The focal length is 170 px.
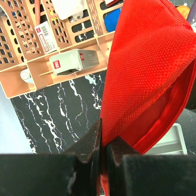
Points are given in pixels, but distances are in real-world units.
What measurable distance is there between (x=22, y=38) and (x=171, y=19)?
347 mm

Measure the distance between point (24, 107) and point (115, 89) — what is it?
0.46m

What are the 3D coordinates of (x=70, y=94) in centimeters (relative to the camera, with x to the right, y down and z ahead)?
(-7.5, -1.0, 44.9)

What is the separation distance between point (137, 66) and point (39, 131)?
0.48 meters

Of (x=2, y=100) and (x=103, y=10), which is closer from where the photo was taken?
(x=103, y=10)

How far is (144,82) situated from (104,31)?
330mm

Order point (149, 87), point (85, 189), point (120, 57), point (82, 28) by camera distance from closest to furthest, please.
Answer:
1. point (85, 189)
2. point (149, 87)
3. point (120, 57)
4. point (82, 28)

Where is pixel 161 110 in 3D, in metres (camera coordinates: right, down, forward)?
(0.051, 0.010, 0.129)

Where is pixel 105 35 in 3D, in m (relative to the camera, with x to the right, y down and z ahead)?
(0.014, -0.115, 0.305)

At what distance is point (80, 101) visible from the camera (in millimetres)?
447

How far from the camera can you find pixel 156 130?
0.13 m

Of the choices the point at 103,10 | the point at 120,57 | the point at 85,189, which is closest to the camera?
the point at 85,189

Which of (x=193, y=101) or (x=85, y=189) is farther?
(x=193, y=101)

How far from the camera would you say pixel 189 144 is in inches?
15.92

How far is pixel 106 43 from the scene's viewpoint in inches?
15.14

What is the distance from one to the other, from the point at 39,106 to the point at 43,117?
0.113 ft

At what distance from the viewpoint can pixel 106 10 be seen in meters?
0.37

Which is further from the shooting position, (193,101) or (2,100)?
(2,100)

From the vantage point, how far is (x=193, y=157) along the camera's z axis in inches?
1.24

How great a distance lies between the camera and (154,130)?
0.13 metres

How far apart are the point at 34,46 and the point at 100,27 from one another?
0.16 metres

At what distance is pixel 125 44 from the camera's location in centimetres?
10.8

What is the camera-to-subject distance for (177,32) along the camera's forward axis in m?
0.08
